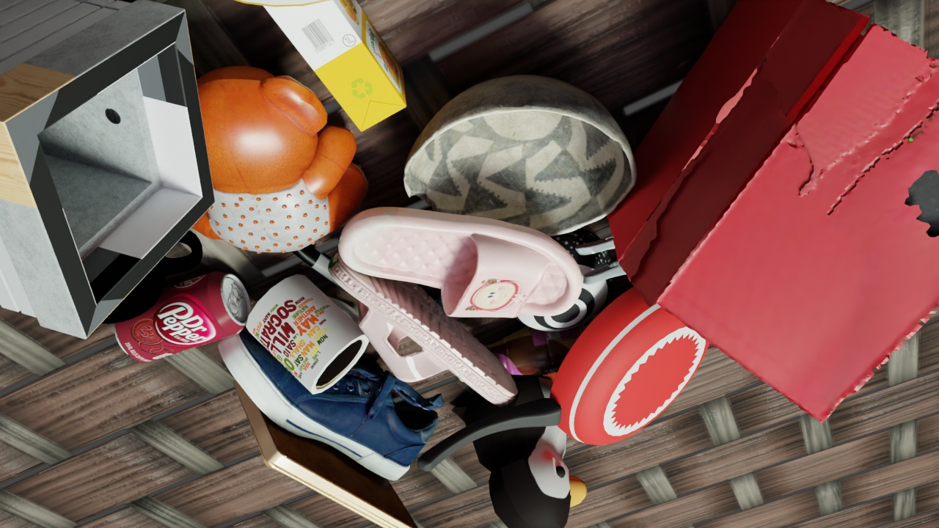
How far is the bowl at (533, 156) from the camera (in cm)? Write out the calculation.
Edges: (404, 166), (636, 166)
Physical span across the line of sight ~ 18.6 cm
Span in the image = 636 - 404 = 232 px
Focal length ~ 670 px
Depth = focal length * physical span / span in the image = 670 * 18.6 / 232 = 53.7 cm
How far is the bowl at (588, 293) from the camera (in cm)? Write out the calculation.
Edges: (590, 229), (544, 331)
Physical span across the line of sight ~ 11.3 cm
Span in the image = sqrt((590 - 544)**2 + (331 - 229)**2) = 112 px
Depth = focal length * physical span / span in the image = 670 * 11.3 / 112 = 67.6 cm
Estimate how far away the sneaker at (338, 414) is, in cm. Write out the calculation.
Edges: (219, 344), (426, 444)
Physical span across the line of sight ~ 25.2 cm
Span in the image = sqrt((426 - 219)**2 + (444 - 344)**2) = 230 px
Depth = focal length * physical span / span in the image = 670 * 25.2 / 230 = 73.4 cm
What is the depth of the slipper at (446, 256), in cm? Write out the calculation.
Edges: (338, 251), (582, 280)
Physical span across the line of sight ~ 21.3 cm
Span in the image = sqrt((582 - 338)**2 + (280 - 251)**2) = 246 px
Depth = focal length * physical span / span in the image = 670 * 21.3 / 246 = 58.0 cm
